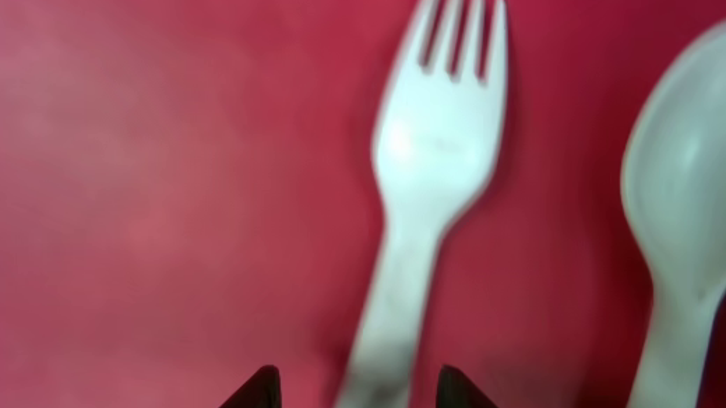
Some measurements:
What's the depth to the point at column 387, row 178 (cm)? About 10.4 cm.
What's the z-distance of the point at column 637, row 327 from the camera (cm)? About 10.7 cm.
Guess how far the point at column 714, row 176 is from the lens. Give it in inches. About 3.7 in.
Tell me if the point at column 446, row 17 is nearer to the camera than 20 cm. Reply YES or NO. YES.
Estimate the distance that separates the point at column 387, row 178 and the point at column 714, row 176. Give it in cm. About 6.9 cm.
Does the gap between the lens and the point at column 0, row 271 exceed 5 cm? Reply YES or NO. YES.
